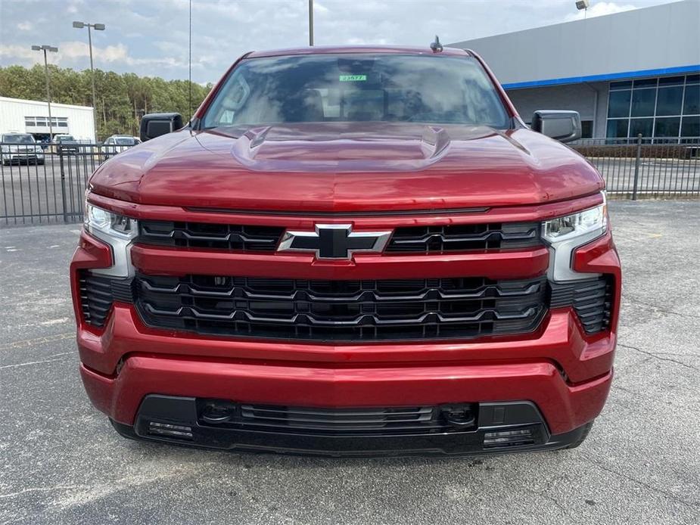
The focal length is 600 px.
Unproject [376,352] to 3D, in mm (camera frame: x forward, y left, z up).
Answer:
(1987, -88, -301)

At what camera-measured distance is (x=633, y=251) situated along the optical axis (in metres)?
7.61

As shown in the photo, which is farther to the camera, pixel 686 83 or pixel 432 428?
pixel 686 83

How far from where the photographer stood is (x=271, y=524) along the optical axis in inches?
89.0

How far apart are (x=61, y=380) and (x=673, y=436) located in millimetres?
3436

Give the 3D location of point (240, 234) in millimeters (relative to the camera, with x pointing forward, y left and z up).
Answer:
(1986, 365, 92)

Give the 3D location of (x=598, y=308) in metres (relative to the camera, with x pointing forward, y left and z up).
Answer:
(2.13, -0.89, -0.16)

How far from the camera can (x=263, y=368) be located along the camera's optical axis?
2.01 m

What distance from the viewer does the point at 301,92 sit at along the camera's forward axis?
134 inches

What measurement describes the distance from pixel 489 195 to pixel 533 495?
131 cm

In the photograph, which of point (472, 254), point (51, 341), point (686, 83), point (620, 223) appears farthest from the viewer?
point (686, 83)

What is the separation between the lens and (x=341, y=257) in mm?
1920

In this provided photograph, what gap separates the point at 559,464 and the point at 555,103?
132 ft

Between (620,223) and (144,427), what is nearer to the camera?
(144,427)

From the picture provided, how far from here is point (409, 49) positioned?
3.82 metres

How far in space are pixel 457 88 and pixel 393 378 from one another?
207 cm

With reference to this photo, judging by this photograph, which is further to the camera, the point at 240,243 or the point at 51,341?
the point at 51,341

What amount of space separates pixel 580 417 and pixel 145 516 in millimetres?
1677

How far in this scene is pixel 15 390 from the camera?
3488 millimetres

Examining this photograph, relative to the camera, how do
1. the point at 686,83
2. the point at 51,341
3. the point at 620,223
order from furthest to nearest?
the point at 686,83 → the point at 620,223 → the point at 51,341

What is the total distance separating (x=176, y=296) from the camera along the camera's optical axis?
2.08 metres

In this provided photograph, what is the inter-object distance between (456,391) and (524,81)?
4099 cm

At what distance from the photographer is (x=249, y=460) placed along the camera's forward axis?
106 inches
